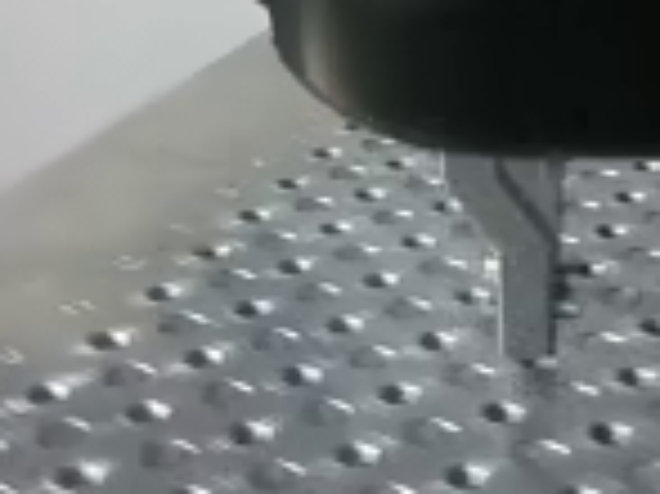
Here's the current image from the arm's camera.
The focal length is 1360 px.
Question: Estimate the real-world distance between the point at [419, 168] and the point at [285, 159]. No need to be exact.
Answer: 3 centimetres

Question: Could you estimate how far the point at [437, 226] is from the camera?
A: 20 centimetres
B: 31 centimetres
Answer: B

Question: Is the distance from the camera to the point at [20, 352] greater than the distance to the point at [419, 168]?
A: Yes
B: No
Answer: B

Question: How far is the point at [285, 159] from me, looking through this camera?
A: 35 centimetres
B: 20 centimetres
C: 12 centimetres
D: 7 centimetres
Answer: A

Question: What's the camera depth reading for the point at [383, 339]?
A: 27 centimetres
B: 19 centimetres
Answer: A

